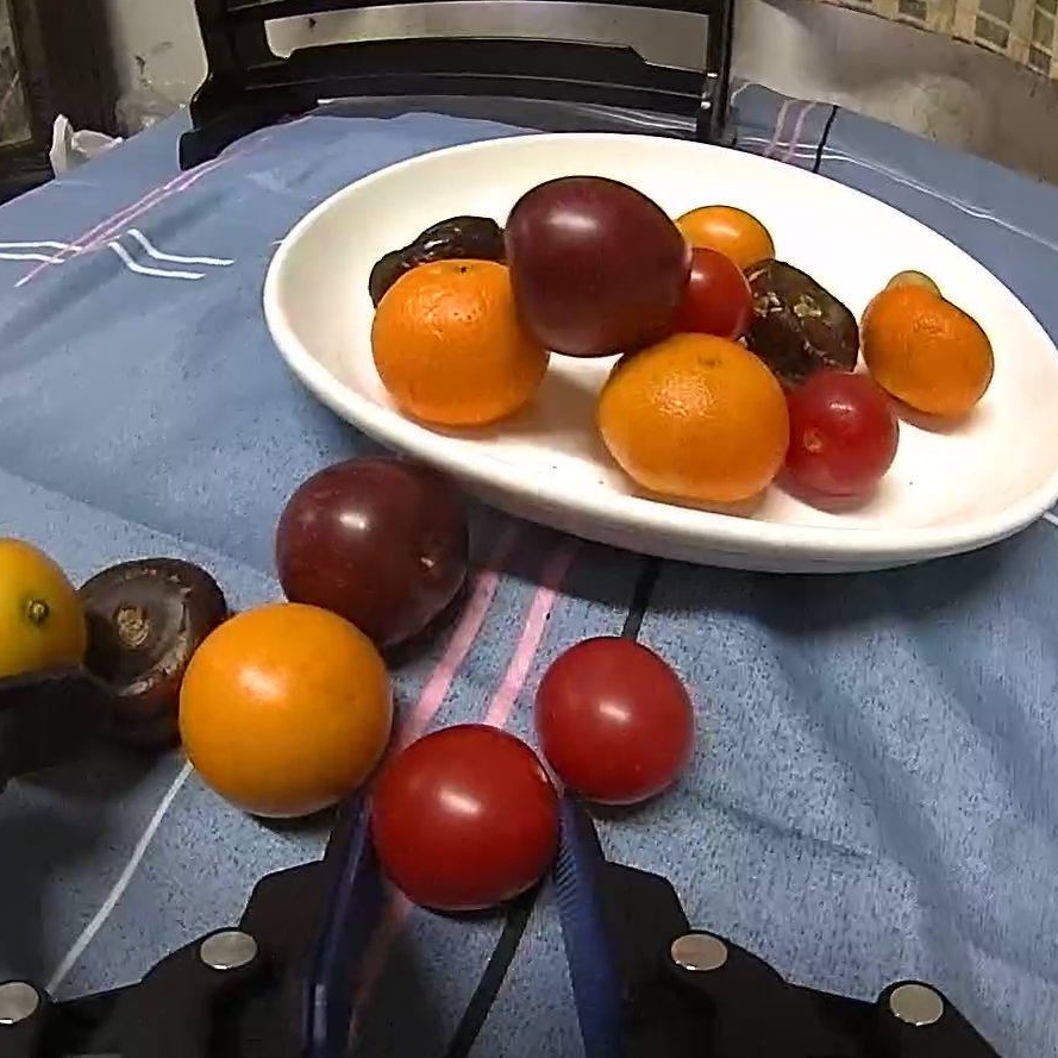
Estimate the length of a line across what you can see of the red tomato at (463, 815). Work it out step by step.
True size ≈ 2.8 cm
Endpoints: (433, 732), (495, 903)
Size in the image = √((495 − 433)² + (903 − 732)²) = 182 px
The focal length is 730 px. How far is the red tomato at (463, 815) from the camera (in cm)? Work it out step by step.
Distance = focal length × true size ÷ size in the image = 730 × 2.8 ÷ 182 = 11.2 cm
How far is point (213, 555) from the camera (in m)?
0.17
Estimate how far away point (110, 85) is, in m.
1.10
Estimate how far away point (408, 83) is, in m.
0.38
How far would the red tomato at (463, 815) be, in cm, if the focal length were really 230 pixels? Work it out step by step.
Distance = focal length × true size ÷ size in the image = 230 × 2.8 ÷ 182 = 3.5 cm
